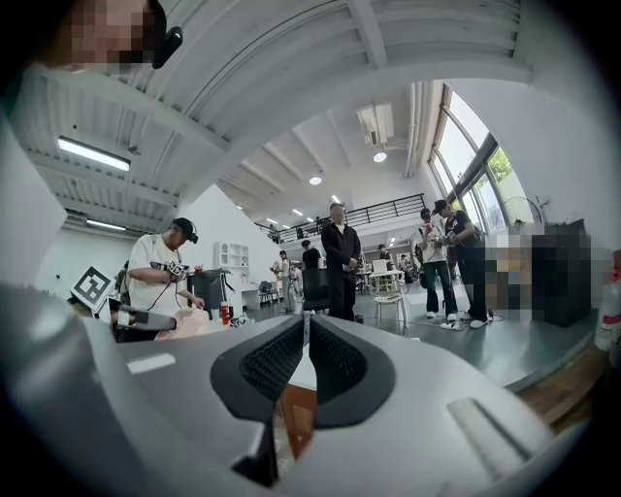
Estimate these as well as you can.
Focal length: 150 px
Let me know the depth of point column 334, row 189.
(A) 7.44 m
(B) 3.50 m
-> A
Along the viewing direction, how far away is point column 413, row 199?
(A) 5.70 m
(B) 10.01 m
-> A
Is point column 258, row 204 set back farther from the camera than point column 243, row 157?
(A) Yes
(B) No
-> A
